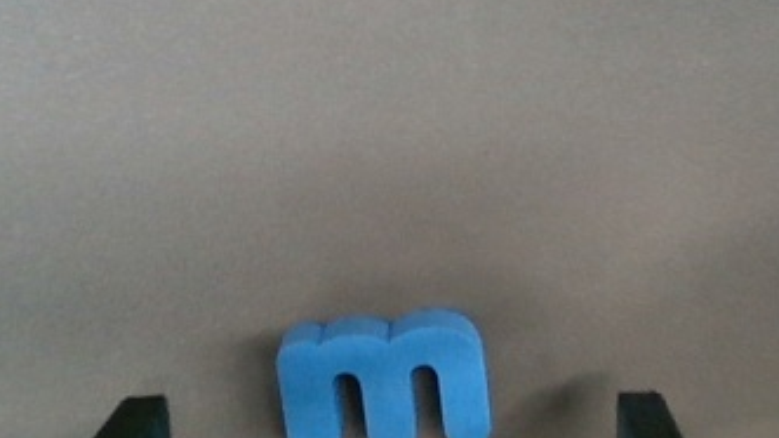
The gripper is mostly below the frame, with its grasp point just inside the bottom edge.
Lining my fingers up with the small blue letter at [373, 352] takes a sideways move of 0.004m to the left.
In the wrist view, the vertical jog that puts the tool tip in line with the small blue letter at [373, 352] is 0.014m up.
